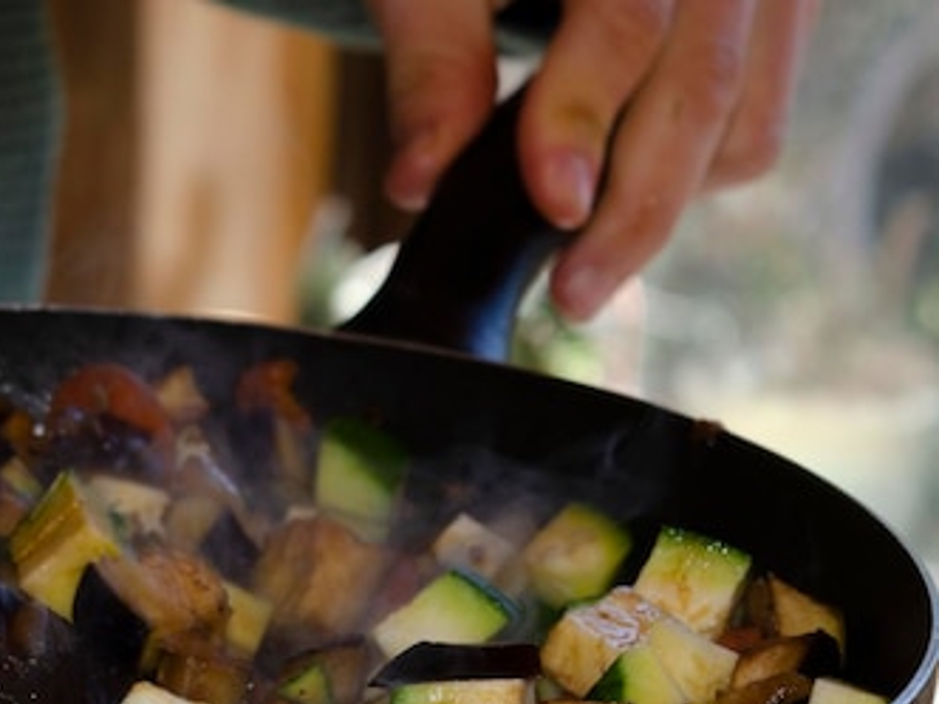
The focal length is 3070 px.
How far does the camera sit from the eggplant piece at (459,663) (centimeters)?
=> The camera is 51.3 cm from the eggplant piece at (459,663).
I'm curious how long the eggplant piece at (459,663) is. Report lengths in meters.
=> It's 0.028 m long.
